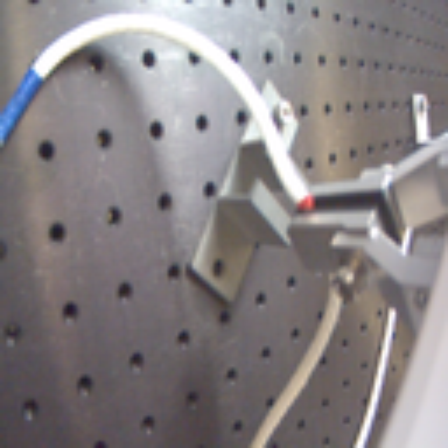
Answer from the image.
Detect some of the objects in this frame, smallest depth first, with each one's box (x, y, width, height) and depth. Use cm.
- white cable: [32, 14, 280, 192], 12.6 cm
- small metal bracket: [189, 80, 109, 221], 16.7 cm
- small metal bracket: [413, 94, 17, 50], 31.4 cm

